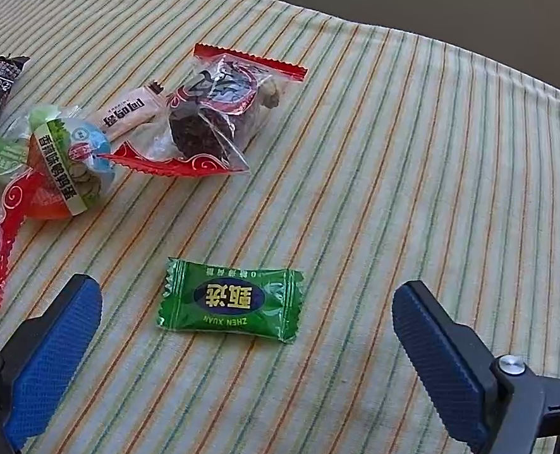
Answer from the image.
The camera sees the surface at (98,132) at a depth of 14.2 cm.
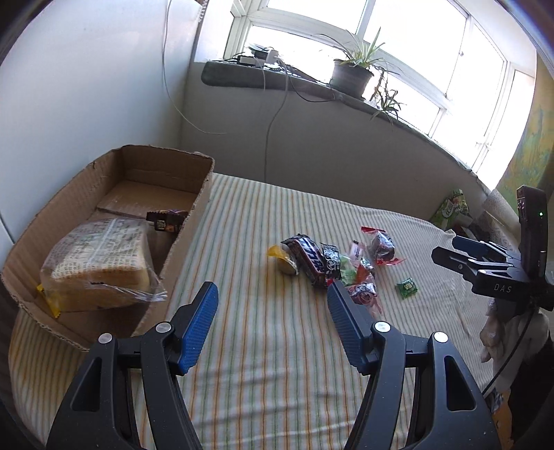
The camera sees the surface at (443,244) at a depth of 39.1 cm.
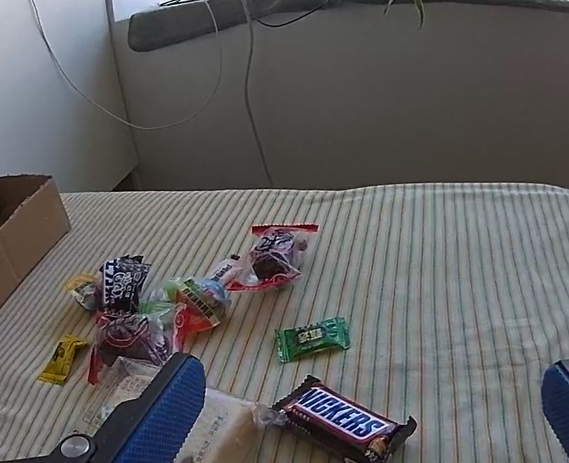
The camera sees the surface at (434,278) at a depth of 28.8 cm.
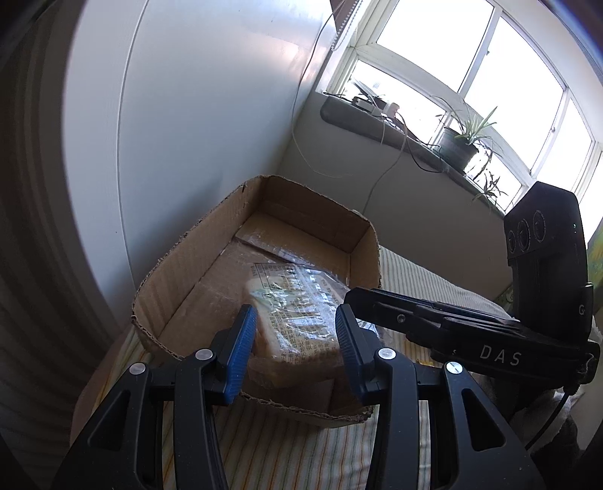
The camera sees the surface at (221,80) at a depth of 15.6 cm.
